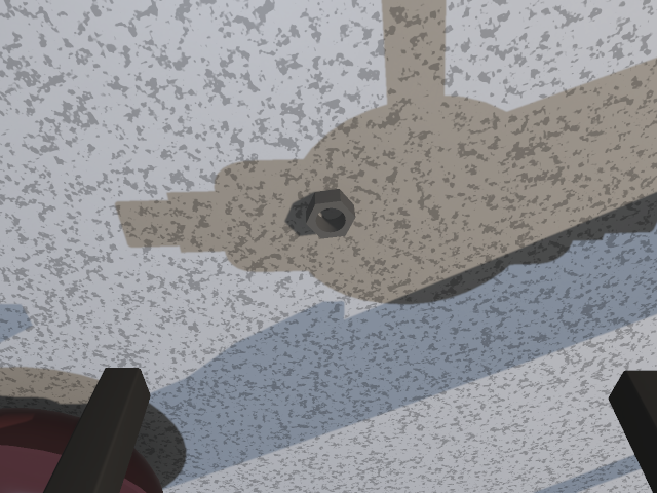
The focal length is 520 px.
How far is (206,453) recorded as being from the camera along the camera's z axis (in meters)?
0.24

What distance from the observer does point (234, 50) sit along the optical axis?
128 millimetres

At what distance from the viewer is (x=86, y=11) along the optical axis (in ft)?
0.40

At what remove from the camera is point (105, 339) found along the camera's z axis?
0.19 m

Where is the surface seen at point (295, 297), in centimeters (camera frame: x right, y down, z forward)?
(-1.2, 1.8, 18.2)

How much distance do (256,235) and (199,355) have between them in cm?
6.4

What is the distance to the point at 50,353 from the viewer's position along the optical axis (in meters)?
0.20

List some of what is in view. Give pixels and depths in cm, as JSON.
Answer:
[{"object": "nut", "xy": [330, 224], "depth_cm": 15.9}]

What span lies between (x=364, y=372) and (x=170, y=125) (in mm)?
123

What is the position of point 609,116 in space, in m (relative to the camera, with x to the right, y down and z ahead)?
(0.077, -0.036, 0.143)

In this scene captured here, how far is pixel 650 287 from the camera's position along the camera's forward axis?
0.18 metres

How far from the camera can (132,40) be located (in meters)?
0.12

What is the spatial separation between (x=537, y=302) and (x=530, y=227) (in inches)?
1.42

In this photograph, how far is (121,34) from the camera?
4.89 inches

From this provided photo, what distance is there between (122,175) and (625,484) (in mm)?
295
